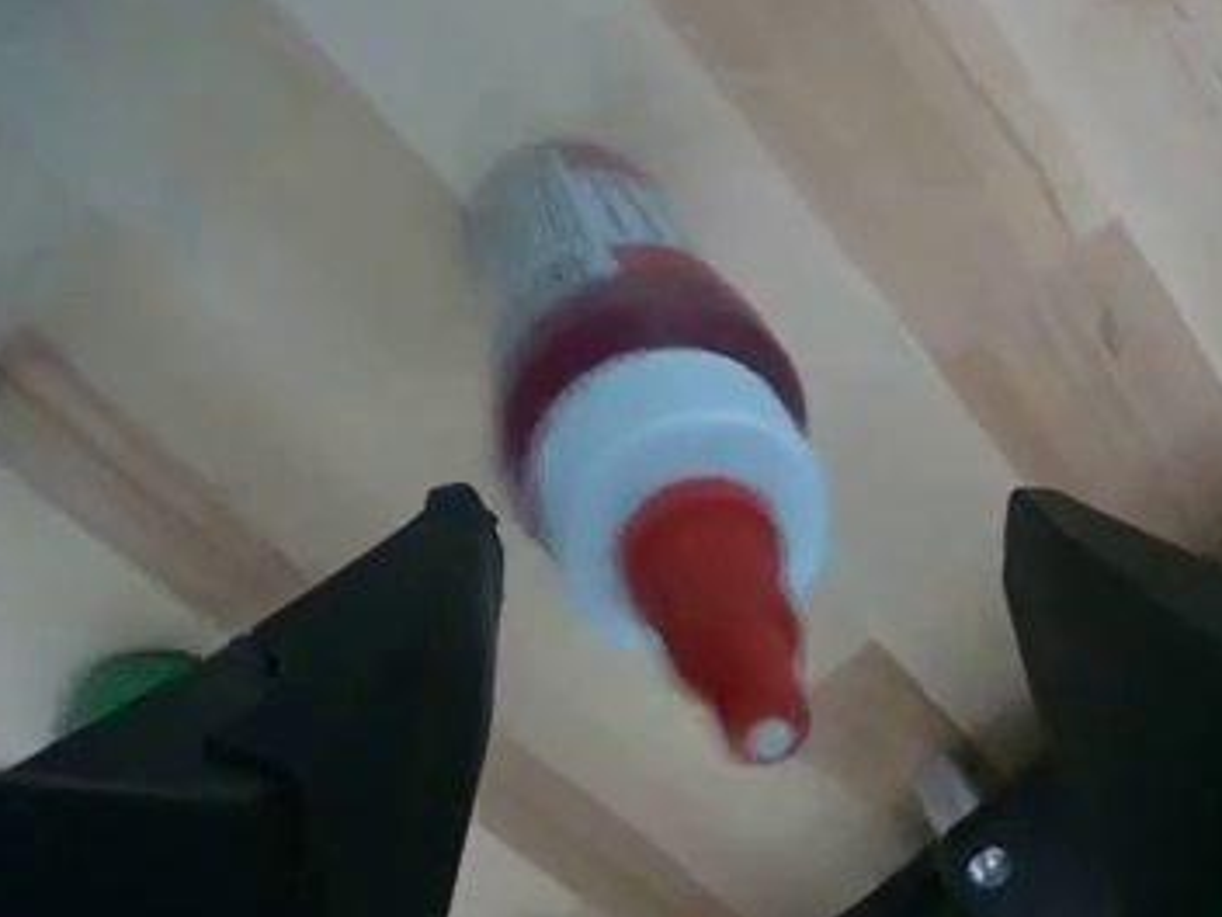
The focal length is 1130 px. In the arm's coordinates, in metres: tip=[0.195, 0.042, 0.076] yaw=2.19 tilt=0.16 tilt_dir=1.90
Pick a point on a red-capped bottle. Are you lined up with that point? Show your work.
Red-capped bottle: at (643, 456)
Going straight down, the gripper lands at: (758, 529)
Offset right in the image ≈ -0.012 m
Offset up in the image ≈ 0.010 m
Image right, in the arm's axes = (cos(yaw), sin(yaw)) = (cos(2.19), sin(2.19)) = (-0.580, 0.814)
Image up, in the arm's axes = (-sin(yaw), cos(yaw)) = (-0.814, -0.580)
Move = offset right · image right + offset up · image up = -0.012 · (-0.580, 0.814) + 0.010 · (-0.814, -0.580) = (-0.001, -0.016) m
Target = tip + move = (0.195, 0.042) + (-0.001, -0.016) = (0.194, 0.026) m
Distance to move = √((-0.001)² + (-0.016)²) = 0.016 m
Lined up (within 0.02 m)? 0.016 < 0.02, so yes
